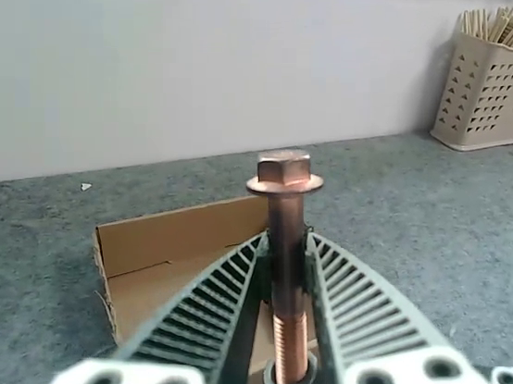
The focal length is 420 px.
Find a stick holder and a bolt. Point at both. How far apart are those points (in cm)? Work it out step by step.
Stick holder: pixel (491, 80), depth ≈ 57.7 cm
Bolt: pixel (285, 182), depth ≈ 11.3 cm
Offset in the image plane ≈ 30.4 cm
Depth offset = 57.7 - 11.3 = 46.4 cm
Distance = √(offset in the image plane² + depth offset²) = √(30.4² + 46.4²) = 55.5 cm
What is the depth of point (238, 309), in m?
0.097
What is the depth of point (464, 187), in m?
0.537
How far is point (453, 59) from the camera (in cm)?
60.8
